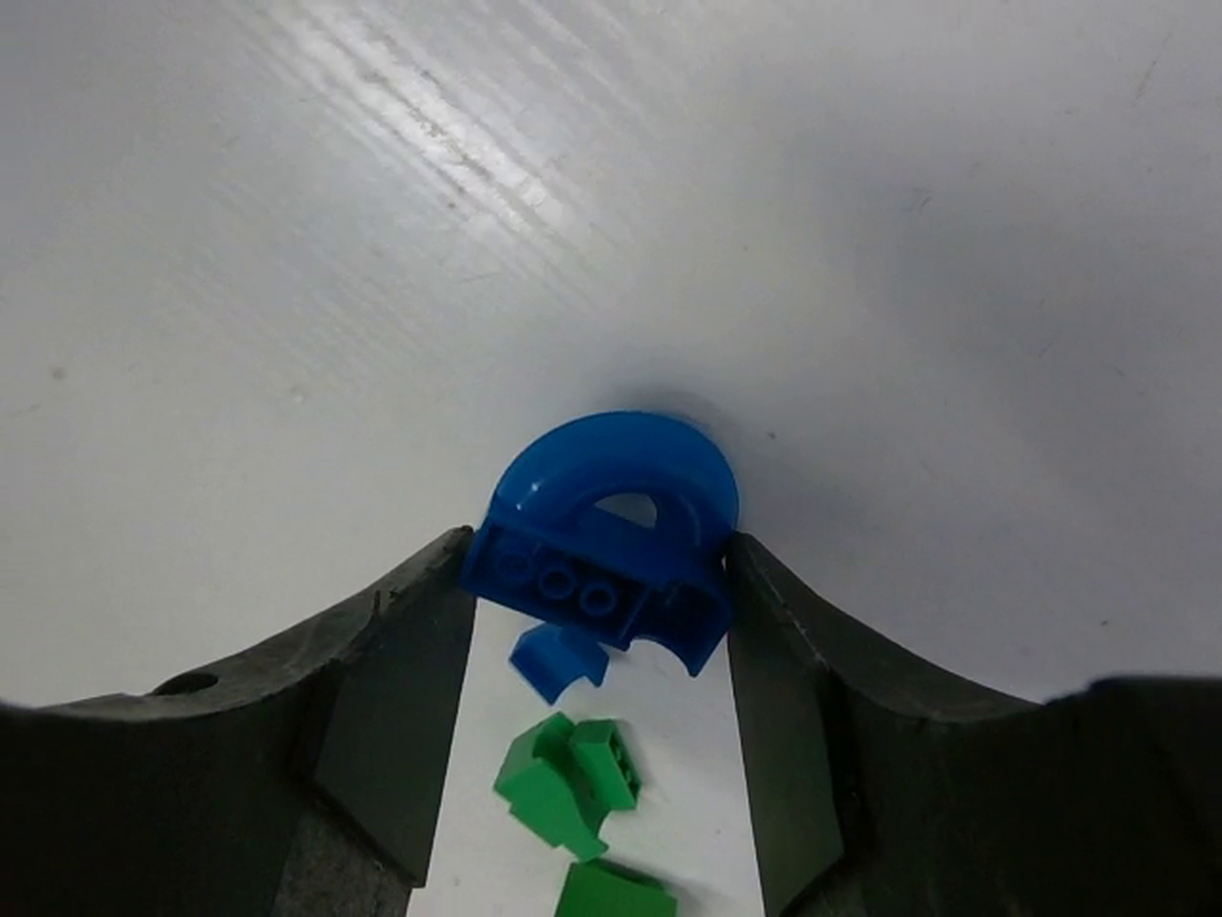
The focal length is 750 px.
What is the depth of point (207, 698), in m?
0.068
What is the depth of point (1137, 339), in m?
0.114
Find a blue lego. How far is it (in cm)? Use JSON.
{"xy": [554, 554], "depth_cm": 13.3}
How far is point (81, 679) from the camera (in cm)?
23.2
